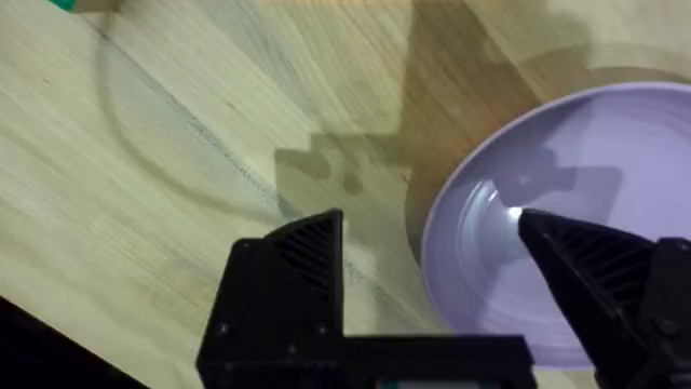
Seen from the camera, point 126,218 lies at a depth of 0.26 m.
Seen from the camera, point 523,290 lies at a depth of 0.25 m.
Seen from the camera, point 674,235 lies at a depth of 0.23 m.
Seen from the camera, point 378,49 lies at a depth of 0.20 m.
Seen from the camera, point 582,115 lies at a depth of 0.20 m.
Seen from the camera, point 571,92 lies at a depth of 0.20 m.
